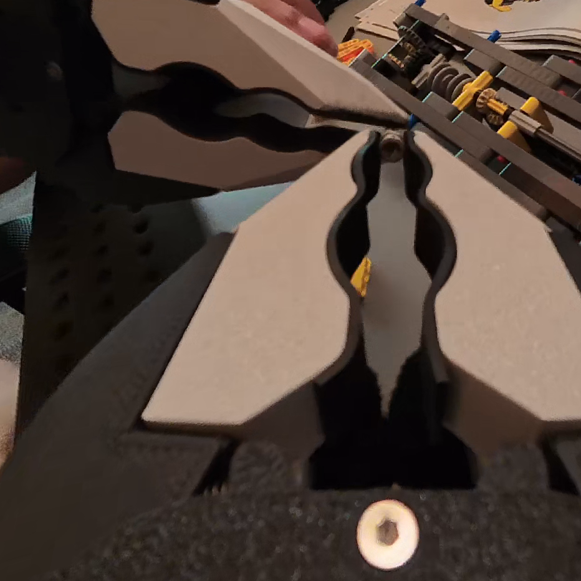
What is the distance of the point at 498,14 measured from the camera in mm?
317

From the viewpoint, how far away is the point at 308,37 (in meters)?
0.172

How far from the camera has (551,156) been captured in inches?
7.92

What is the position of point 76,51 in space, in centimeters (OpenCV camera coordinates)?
(-6.7, -8.0, 16.9)

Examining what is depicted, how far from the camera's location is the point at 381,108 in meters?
0.144

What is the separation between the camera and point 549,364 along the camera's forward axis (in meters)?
0.068

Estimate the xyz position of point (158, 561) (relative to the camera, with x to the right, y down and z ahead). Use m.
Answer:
(-0.011, 0.024, 0.058)

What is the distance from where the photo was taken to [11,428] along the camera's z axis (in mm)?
297

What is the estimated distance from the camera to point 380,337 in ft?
0.741

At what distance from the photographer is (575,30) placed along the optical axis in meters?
0.230

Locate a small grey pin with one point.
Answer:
[391, 140]
